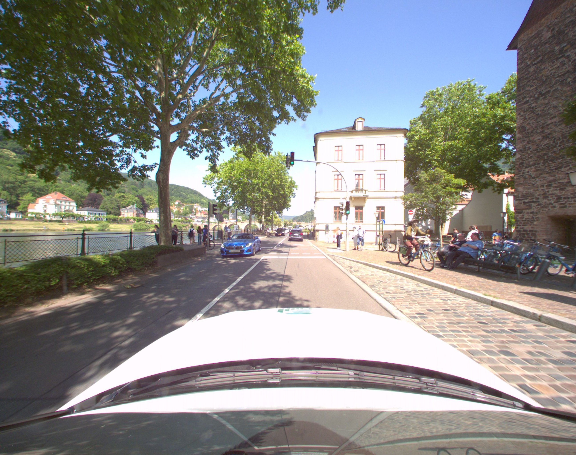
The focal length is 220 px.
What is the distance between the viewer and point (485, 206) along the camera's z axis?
41358mm

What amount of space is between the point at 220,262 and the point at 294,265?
11.8ft

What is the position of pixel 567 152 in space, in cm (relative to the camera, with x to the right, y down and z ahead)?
(724, -192, 567)

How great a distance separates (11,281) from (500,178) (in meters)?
47.6

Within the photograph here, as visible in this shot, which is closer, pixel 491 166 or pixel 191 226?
pixel 191 226

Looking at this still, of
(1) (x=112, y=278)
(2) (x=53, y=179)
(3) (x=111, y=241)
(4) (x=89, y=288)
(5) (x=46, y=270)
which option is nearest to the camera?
(5) (x=46, y=270)

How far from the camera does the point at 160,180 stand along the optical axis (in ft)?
33.9

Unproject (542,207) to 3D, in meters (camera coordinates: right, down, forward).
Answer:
(15.03, -1.10, 12.93)

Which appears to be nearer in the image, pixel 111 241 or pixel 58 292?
pixel 58 292

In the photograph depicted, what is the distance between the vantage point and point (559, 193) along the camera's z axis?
12.2 meters

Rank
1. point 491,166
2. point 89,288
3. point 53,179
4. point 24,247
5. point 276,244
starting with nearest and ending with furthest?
point 89,288
point 24,247
point 53,179
point 276,244
point 491,166

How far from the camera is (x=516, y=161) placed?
14.4 metres

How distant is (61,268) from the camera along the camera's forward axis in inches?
197

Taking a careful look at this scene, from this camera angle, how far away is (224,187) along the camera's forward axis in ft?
110

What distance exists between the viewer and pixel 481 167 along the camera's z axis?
101 ft

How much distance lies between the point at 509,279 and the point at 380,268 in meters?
3.31

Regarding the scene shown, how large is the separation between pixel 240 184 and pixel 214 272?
27447mm

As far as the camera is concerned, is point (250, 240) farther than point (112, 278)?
Yes

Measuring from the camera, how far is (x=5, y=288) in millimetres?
4036

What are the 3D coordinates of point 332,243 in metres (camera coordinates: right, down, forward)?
(4.50, 1.89, 23.93)

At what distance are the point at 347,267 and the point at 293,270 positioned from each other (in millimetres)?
2060

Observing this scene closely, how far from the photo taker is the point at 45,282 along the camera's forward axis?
4679 millimetres

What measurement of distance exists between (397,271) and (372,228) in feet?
71.5
